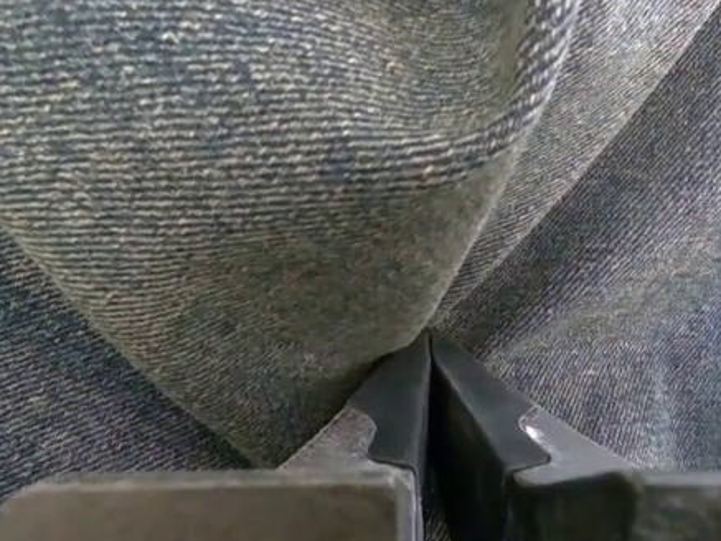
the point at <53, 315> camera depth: 3.7 in.
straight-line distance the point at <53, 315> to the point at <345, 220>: 2.2 in.
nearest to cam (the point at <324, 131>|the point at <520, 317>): The point at <324, 131>.
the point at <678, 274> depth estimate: 4.4 in.
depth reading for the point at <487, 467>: 2.5 in.
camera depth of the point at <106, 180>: 2.8 in.
